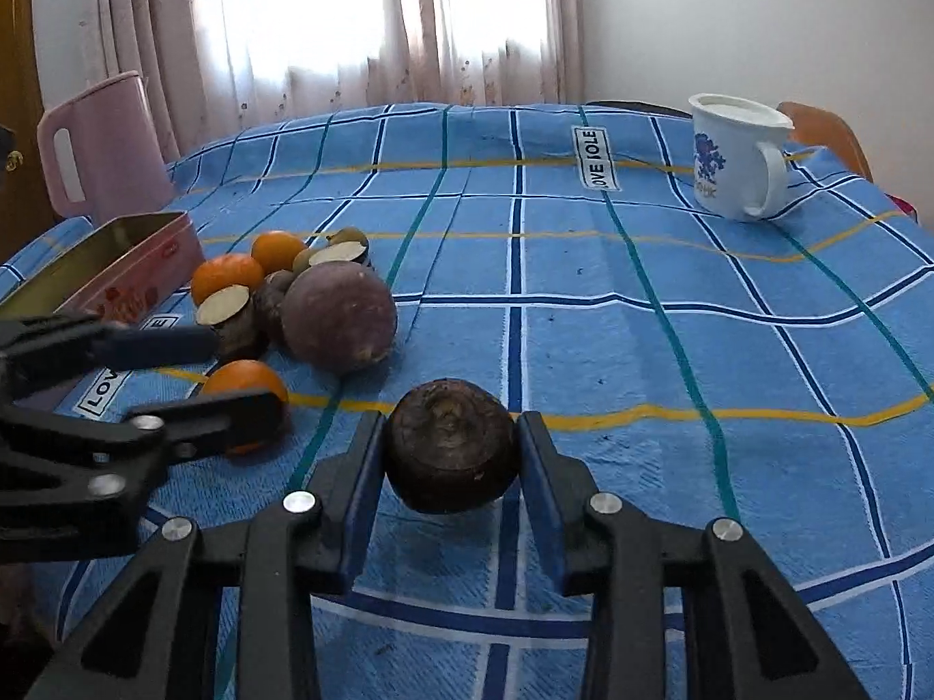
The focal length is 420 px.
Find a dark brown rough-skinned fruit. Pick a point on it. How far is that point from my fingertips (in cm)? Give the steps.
Where the fingertips would meet: pixel (451, 429), depth: about 12.9 cm
Dark brown rough-skinned fruit: pixel (339, 314), depth: about 16.0 cm
Ahead = object depth - fingertip depth = 16.0 - 12.9 = 3.1 cm
Right of the fingertips: about -4.4 cm
Down from the fingertips: about -3.7 cm
Total distance = sqrt(ahead^2 + right^2 + down^2) = sqrt(3.1^2 + (-4.4)^2 + (-3.7)^2) = 6.5 cm
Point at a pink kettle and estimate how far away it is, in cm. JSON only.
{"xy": [119, 169], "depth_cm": 41.1}
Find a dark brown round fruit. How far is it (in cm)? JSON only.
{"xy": [449, 443], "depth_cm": 10.5}
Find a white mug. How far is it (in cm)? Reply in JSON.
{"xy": [741, 172], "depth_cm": 26.5}
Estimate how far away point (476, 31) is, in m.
1.531
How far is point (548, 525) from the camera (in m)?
0.075
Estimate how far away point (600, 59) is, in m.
2.031
